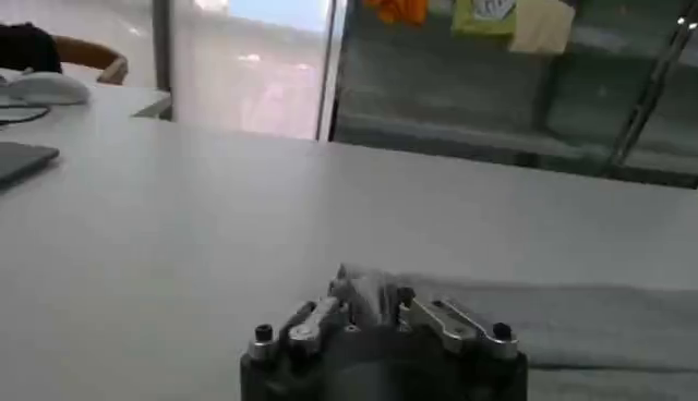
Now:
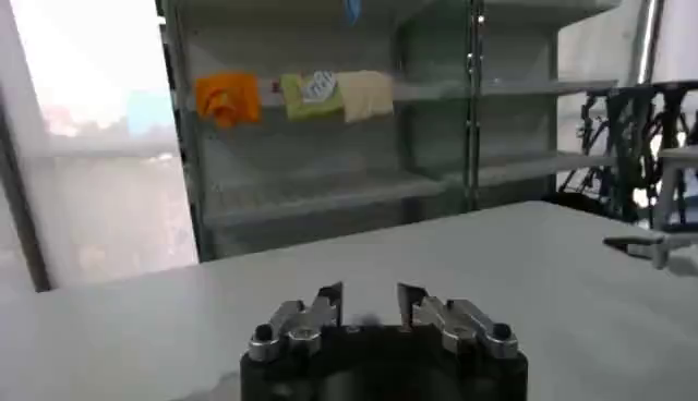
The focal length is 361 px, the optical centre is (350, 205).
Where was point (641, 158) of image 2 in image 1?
out of view
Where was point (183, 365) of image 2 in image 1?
[402, 228]
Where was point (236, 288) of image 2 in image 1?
[418, 178]
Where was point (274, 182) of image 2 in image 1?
[398, 99]
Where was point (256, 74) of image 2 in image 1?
out of view
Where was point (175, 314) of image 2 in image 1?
[367, 182]
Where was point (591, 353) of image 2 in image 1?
out of view
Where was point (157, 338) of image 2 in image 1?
[362, 197]
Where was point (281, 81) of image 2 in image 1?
out of view
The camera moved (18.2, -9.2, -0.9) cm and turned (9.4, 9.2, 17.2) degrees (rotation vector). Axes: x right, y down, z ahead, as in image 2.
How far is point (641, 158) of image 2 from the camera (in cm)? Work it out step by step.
Match in image 1: out of view, so can't triangulate
Depth: about 187.5 cm
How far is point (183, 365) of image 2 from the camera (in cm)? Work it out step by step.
Match in image 1: (402, 228)
Lens distortion: small
With the camera's turn undone = (402, 228) rotated by (-9.4, -9.2, -17.2) degrees = (358, 279)
Shift in x = 358 - 183 = 175 px
Pixels from centre = 358 - 350 = 8 px
Depth = (focal length * move right - pixels from centre * move ahead) / shift = (361 * 18.2 - 8 * (-0.9)) / 175 = (6570.2 - (-7.2)) / 175 = 6577.4 / 175 = 37.6 cm
